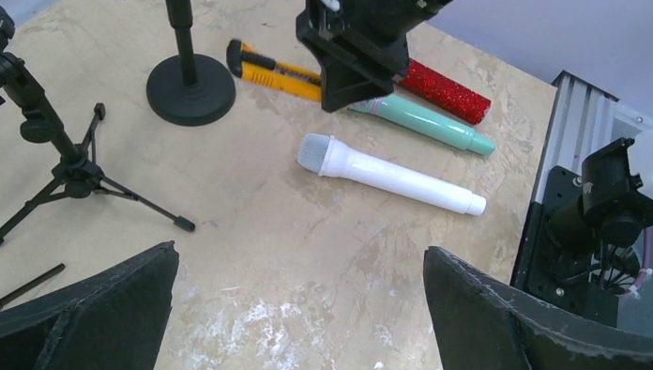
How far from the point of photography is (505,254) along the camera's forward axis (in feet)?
1.614

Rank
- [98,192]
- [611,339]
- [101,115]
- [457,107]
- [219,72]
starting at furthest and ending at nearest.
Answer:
1. [457,107]
2. [219,72]
3. [101,115]
4. [98,192]
5. [611,339]

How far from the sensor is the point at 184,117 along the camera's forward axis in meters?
0.486

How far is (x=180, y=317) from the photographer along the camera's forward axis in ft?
1.284

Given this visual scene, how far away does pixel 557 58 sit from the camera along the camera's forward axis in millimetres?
653

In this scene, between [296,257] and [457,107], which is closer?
[296,257]

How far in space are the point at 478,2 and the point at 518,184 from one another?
0.305 meters

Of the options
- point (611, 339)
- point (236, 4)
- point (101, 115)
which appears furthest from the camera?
point (236, 4)

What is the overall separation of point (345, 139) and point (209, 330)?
28.0 cm

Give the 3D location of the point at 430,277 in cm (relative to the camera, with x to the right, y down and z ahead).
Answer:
(3.6, 3.2, 14.1)

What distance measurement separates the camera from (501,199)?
52.9cm

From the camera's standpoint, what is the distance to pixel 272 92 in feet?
1.785

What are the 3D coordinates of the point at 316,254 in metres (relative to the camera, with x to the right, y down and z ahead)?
(-0.011, 0.077, 0.447)

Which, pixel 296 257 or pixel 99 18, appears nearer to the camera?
pixel 296 257

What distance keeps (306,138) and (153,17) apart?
30.7cm

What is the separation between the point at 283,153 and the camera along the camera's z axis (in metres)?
0.502

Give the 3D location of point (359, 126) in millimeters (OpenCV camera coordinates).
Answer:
(44, -78, 543)

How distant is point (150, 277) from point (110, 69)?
1.600 ft

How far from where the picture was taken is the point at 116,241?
1.359 feet

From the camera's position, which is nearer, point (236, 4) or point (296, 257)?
point (296, 257)

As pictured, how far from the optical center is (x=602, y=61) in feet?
2.051

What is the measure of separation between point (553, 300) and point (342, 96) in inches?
13.36

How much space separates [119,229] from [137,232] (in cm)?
1.9
